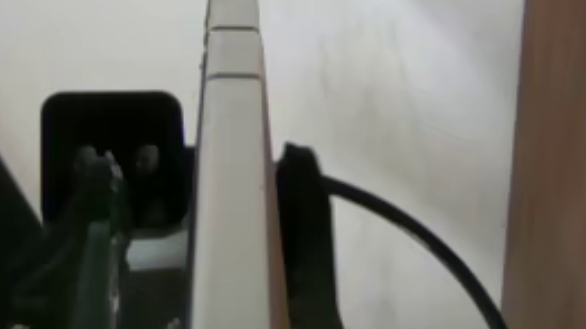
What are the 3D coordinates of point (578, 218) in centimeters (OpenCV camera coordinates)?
(20.4, 3.7, 54.0)

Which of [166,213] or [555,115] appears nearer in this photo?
[166,213]

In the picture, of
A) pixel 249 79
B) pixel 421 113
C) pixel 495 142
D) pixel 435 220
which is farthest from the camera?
pixel 435 220

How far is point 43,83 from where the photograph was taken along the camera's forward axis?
1.470ft

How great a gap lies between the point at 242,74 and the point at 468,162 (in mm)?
534

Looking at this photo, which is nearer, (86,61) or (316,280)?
(316,280)

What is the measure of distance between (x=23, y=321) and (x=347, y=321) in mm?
602

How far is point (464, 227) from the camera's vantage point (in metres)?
0.68

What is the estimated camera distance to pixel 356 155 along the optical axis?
1.883 feet

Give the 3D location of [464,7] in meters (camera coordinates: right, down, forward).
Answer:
(0.117, -0.108, 0.496)

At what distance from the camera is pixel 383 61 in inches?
20.16

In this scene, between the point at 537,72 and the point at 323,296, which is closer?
the point at 323,296

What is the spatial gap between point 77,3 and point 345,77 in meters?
0.19

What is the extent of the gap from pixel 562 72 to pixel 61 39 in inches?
12.85

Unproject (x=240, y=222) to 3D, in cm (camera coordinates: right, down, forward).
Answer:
(-0.6, 0.6, 8.1)

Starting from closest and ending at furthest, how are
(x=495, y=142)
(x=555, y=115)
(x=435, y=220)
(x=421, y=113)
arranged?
(x=555, y=115)
(x=421, y=113)
(x=495, y=142)
(x=435, y=220)

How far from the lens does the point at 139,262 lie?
0.655 ft

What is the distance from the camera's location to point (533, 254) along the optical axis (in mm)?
655

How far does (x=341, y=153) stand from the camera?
56.7cm

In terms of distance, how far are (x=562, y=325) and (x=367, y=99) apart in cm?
27.2

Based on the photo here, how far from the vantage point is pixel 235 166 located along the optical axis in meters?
0.09

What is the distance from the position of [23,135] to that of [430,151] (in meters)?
0.31

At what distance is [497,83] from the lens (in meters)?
0.56
